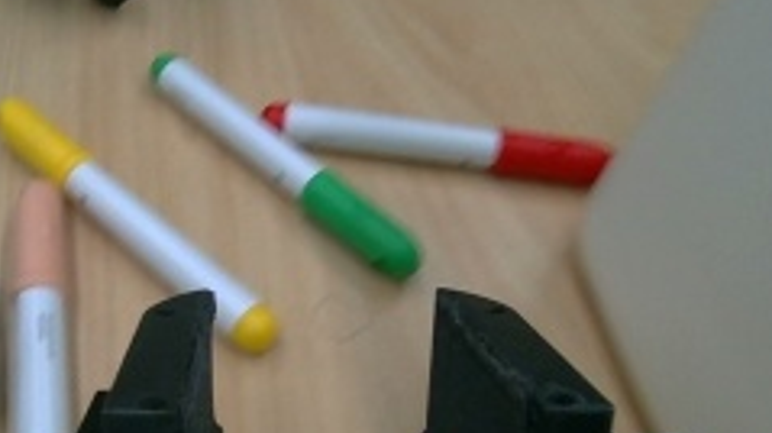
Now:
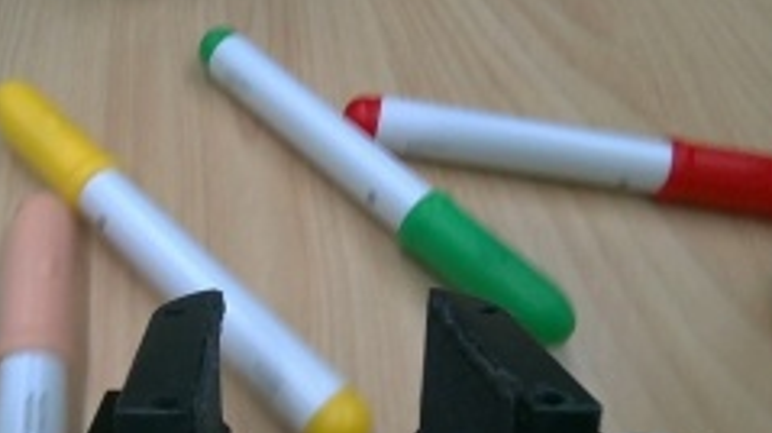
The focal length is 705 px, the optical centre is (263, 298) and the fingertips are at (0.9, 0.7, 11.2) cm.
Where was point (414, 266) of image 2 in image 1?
[312, 225]
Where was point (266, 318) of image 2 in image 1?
[205, 260]
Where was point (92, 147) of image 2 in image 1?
[72, 145]
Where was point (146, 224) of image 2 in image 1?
[116, 200]
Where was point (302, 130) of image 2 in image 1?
[229, 131]
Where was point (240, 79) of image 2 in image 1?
[182, 93]
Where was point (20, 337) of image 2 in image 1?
[31, 278]
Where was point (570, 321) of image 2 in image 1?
[418, 259]
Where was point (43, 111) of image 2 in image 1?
[34, 120]
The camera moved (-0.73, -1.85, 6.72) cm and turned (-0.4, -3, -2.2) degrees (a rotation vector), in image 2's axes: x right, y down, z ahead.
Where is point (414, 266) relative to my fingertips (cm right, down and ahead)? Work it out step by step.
Same point in image 1: (312, 225)
Lens distortion: small
With the camera's turn undone = (312, 225) rotated by (0.4, 3, 2.2) degrees = (352, 222)
Disparity in x = 352 - 414 = -62 px
Pixels from centre = 352 - 263 = 89 px
Depth = (focal length * move right - pixels from centre * move ahead) / disparity = (705 * (-0.73) - 89 * 6.72) / (-62) = (-514.65 - 598.08) / (-62) = -1112.73 / (-62) = 17.9 cm
Right of the camera = (x - centre x) * depth / focal length = (414 - 263) * 17.9 / 705 = 3.8 cm
Down from the camera = (y - centre y) * depth / focal length = (266 - 298) * 17.9 / 705 = -0.8 cm
Offset = (right, down, depth) - fingertips = (3.8, -0.8, 17.9) - (0.9, 0.7, 11.2) = (2.9, -1.5, 6.7) cm
Would the fingertips close on that exact spot? no
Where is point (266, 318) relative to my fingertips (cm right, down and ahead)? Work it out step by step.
Same point in image 1: (205, 260)
Lens distortion: small
With the camera's turn undone = (205, 260) rotated by (0.4, 3, 2.2) degrees = (244, 254)
Disparity in y = 254 - 318 = -64 px
Pixels from centre = 254 - 298 = -44 px
Depth = (focal length * move down - pixels from centre * move ahead) / disparity = (705 * (-1.85) - (-44) * 6.72) / (-64) = (-1304.25 - (-295.68)) / (-64) = -1008.57 / (-64) = 15.8 cm
Right of the camera = (x - centre x) * depth / focal length = (266 - 263) * 15.8 / 705 = 0.1 cm
Down from the camera = (y - centre y) * depth / focal length = (318 - 298) * 15.8 / 705 = 0.4 cm
Offset = (right, down, depth) - fingertips = (0.1, 0.4, 15.8) - (0.9, 0.7, 11.2) = (-0.8, -0.3, 4.6) cm
Would the fingertips close on that exact spot? no
